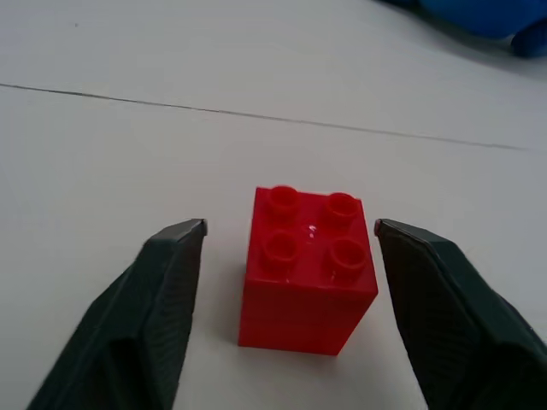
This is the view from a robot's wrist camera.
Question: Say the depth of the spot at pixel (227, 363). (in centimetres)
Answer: 10.1 centimetres

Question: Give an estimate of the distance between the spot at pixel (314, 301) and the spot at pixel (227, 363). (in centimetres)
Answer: 3.7 centimetres

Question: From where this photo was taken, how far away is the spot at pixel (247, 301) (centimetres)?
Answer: 8.7 centimetres

